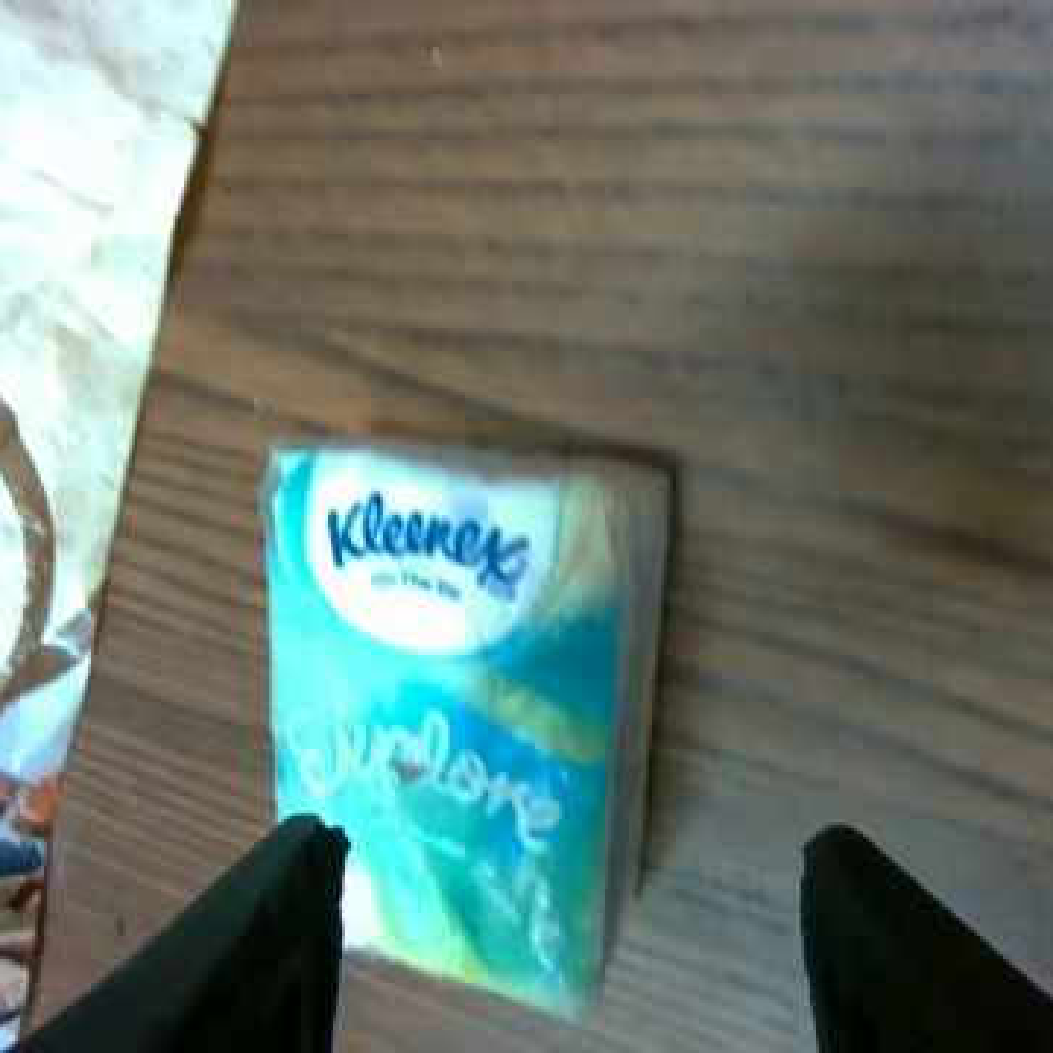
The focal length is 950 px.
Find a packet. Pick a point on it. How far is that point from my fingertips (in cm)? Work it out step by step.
Where the fingertips would meet: at (595, 870), depth ≈ 9.5 cm
Packet: at (466, 565), depth ≈ 11.9 cm
Ahead = object depth - fingertip depth = 11.9 - 9.5 = 2.4 cm
Right of the fingertips ≈ -1.6 cm
Down from the fingertips ≈ -2.9 cm
Distance = √(ahead² + right² + down²) = √(2.4² + (-1.6)² + (-2.9)²) = 4.1 cm
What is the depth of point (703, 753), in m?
0.145
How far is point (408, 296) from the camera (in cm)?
14.7
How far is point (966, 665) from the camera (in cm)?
13.0
